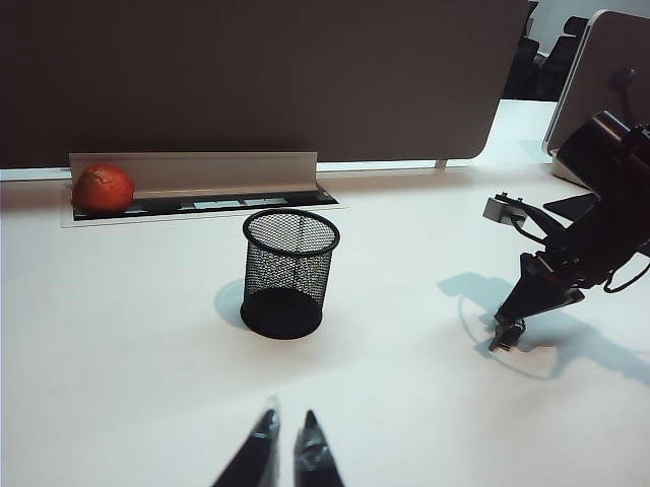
How far forward must the end effector still travel before its fingertips draw even with the black basket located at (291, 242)? Report lengths in inches. Just the number.
Answer:
13.7
